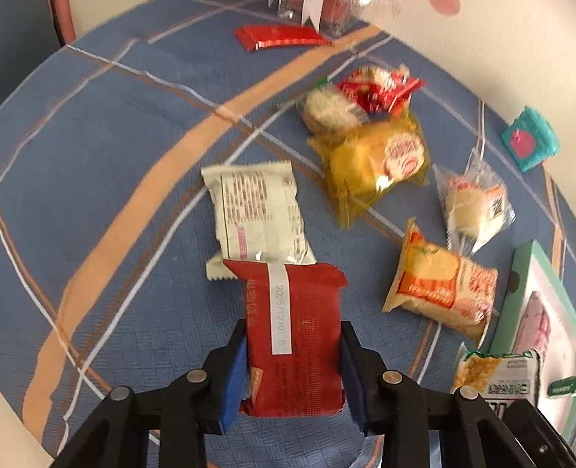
Does the red packet at (294, 332) sit beyond the 6.6 centimetres mark from the camera? Yes or no? Answer: yes
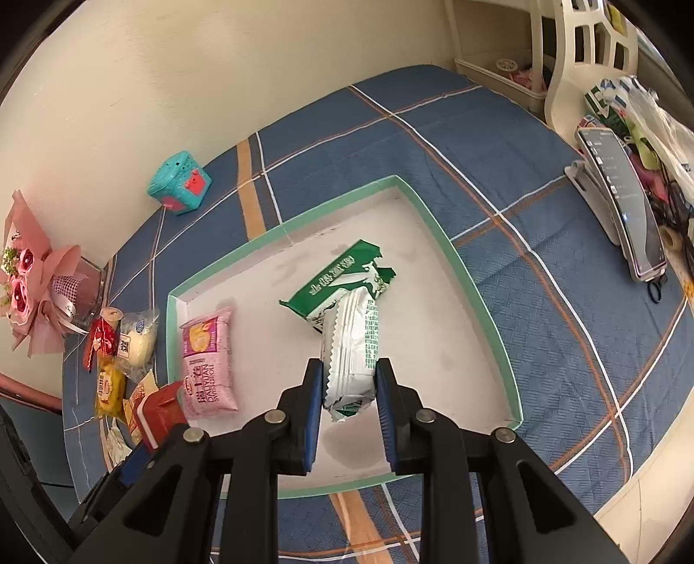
Does the pink pack at (208, 360) sit beyond the 40 centimetres mark from the camera? Yes or no? Answer: no
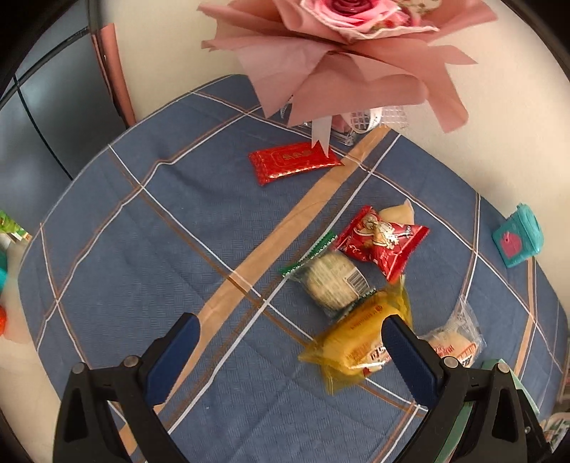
Does point (466, 202) sit beyond the 60 centimetres mark from the camera? Yes or no? Answer: no
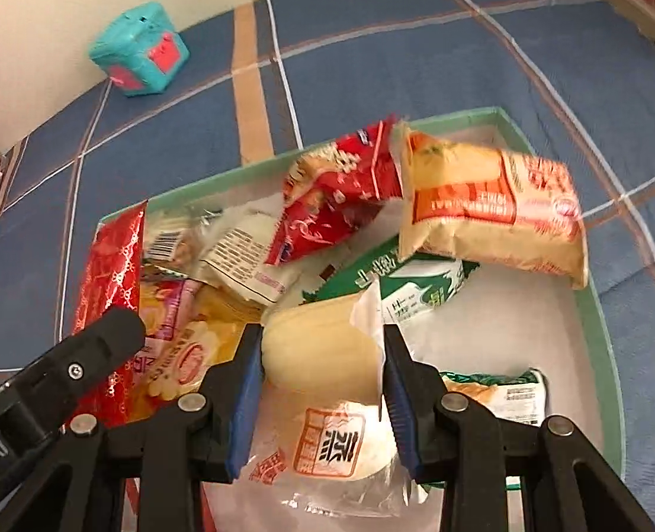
Does the green-white carton at (415, 291) sit beyond the 10 centimetres mark from the camera? Yes or no? Answer: yes
